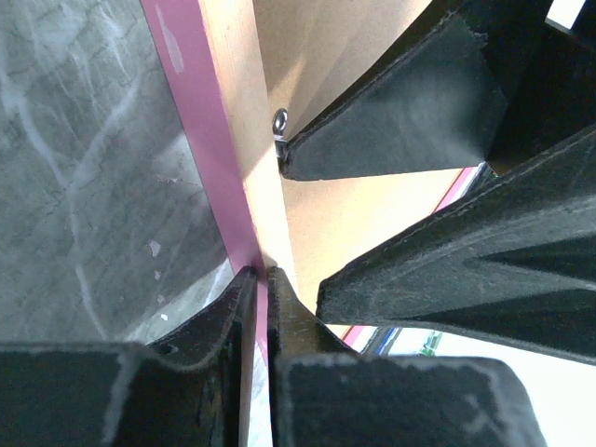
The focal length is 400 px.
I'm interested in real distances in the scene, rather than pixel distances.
### Measure how far pixel (33, 29) and pixel (554, 291) are from each other. Roughly is fine.
5 in

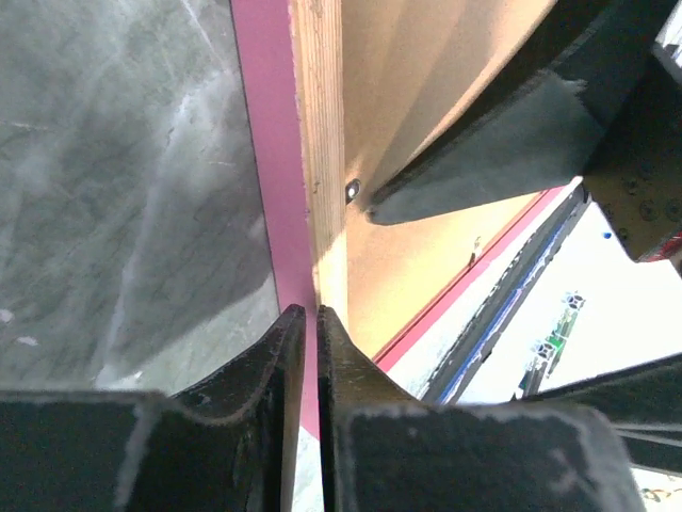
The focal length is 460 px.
### Measure how far pixel (632, 191) and pixel (336, 73) are from each other. Roughly is fine.
4 in

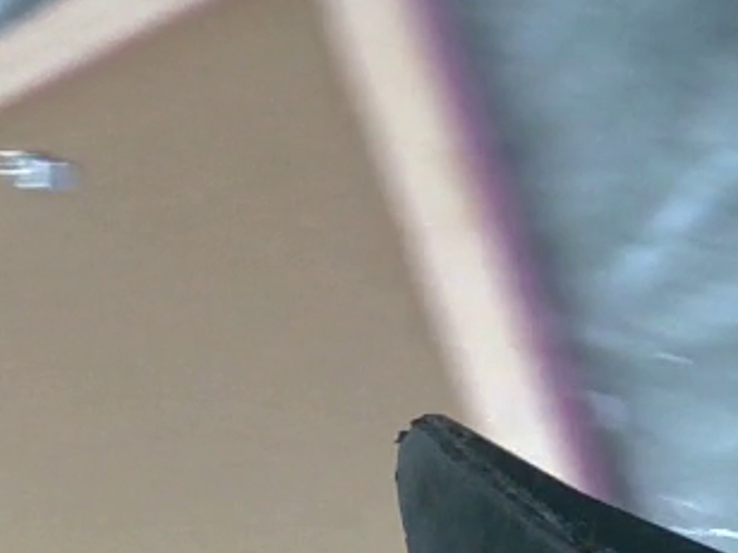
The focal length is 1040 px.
### Measure how far pixel (166, 252) and pixel (525, 547) are from each other. Roughly is fine.
7 in

